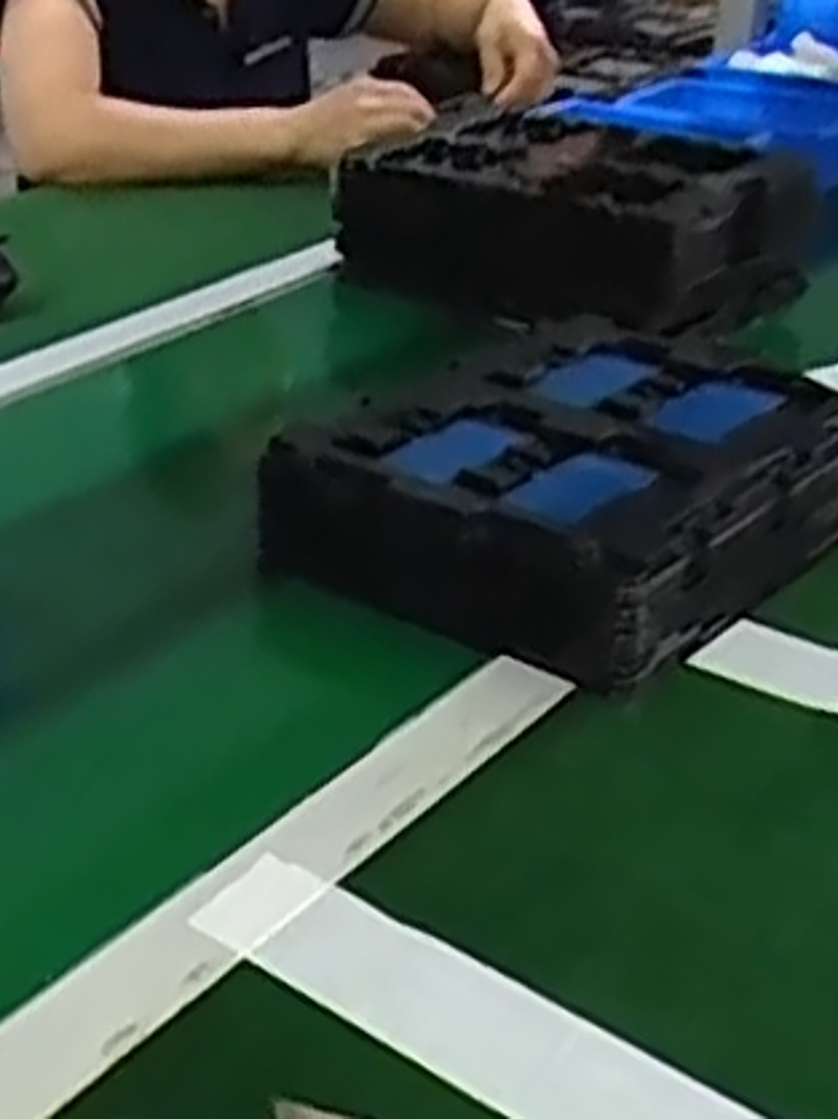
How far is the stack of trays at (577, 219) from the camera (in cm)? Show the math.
Opposite edges: (333, 185), (805, 258)
True size ≈ 36.0 cm
Size in the image = √((805 - 333)² + (258 - 185)²) = 478 px
Focal length ≈ 1620 px
Distance = focal length · true size / size in the image = 1620 · 36.0 / 478 = 122.0 cm
